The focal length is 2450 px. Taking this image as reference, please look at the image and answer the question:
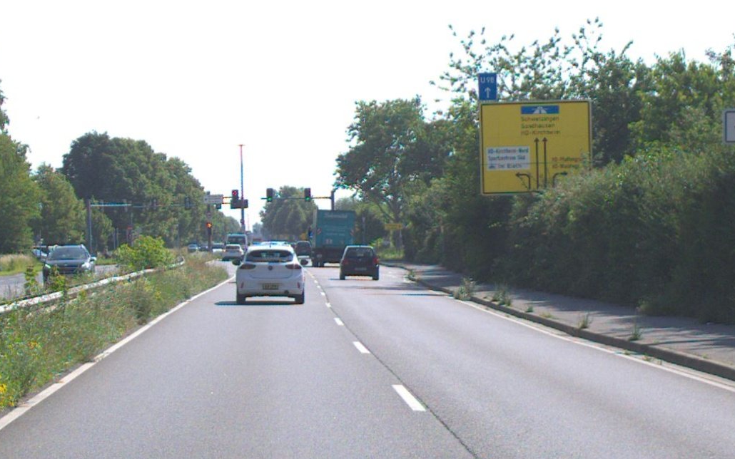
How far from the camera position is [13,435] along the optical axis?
63.6 ft

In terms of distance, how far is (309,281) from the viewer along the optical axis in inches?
2339

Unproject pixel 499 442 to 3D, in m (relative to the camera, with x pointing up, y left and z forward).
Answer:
(-1.69, -1.05, 19.49)

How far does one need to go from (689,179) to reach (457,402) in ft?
94.2

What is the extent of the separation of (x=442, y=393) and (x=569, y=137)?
54320 mm

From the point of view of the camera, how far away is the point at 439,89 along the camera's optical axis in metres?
79.6

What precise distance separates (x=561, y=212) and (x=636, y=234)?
16851 mm

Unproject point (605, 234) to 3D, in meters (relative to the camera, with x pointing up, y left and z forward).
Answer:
(-0.14, -5.80, 59.87)

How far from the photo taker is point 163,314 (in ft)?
150

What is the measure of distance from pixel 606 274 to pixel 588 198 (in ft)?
18.2

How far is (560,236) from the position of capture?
73901 mm

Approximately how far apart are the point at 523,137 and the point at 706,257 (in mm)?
31275

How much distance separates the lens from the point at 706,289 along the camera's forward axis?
47.9 m

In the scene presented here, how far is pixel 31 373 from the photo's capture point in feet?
76.2

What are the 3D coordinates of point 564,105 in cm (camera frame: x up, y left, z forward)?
(398, -638, 7938)

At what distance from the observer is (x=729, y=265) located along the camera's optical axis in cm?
4621

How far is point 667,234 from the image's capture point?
53.0 metres
